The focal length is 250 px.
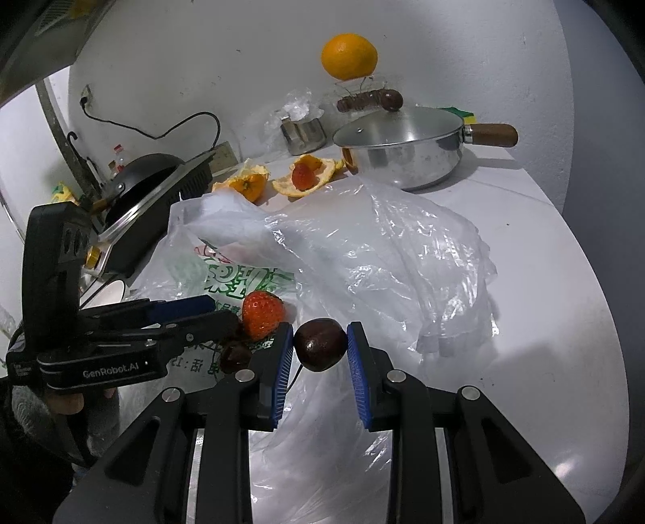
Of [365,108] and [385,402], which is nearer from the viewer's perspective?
[385,402]

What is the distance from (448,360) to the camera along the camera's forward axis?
4.99 inches

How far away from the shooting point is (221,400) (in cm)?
6.4

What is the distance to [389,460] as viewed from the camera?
97 mm

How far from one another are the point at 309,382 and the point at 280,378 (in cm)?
7.1

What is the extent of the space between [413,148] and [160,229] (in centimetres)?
48.1

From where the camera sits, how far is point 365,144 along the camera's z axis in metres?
0.243

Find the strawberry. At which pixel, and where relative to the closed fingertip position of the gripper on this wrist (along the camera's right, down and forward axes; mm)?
(263, 315), offset (-41, 0, 42)

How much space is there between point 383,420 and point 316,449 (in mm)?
78

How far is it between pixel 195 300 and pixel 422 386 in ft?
0.610

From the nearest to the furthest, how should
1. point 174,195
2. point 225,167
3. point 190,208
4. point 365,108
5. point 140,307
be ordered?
1. point 140,307
2. point 190,208
3. point 365,108
4. point 174,195
5. point 225,167

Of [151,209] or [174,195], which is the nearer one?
[151,209]

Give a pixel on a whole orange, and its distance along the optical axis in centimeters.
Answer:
(349, 57), 28.3 centimeters

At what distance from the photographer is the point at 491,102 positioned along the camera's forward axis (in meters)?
0.360

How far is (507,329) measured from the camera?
0.403ft

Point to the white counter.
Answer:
(544,282)

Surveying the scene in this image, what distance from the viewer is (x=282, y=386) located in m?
0.083

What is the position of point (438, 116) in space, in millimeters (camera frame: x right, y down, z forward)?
(143, -176, 234)

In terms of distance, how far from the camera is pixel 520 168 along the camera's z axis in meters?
0.227

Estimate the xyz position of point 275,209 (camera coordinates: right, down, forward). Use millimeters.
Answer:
(-61, -76, 338)
